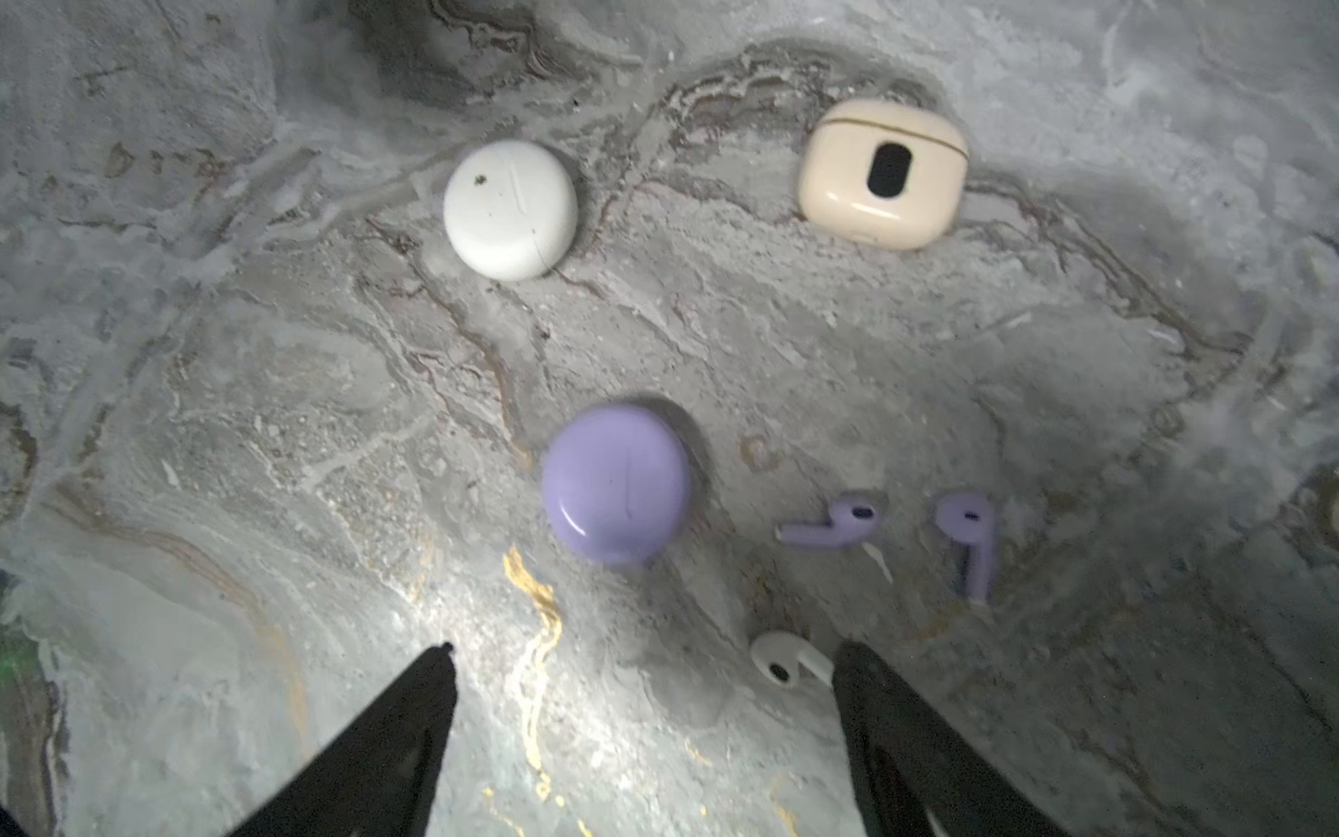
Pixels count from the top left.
The lavender round case at (616, 483), when compared with the cream case at (883, 173) in the photo, sits on the left.
If the cream case at (883, 173) were picked up and set down at the white round case at (511, 208), it would have traveled across the image to the left.
Looking at the image, the lavender round case at (616, 483) is positioned relative to the white round case at (511, 208) in this vertical direction: down.
Considering only the image's vertical axis, the way the cream case at (883, 173) lies from the lavender round case at (616, 483) is up.
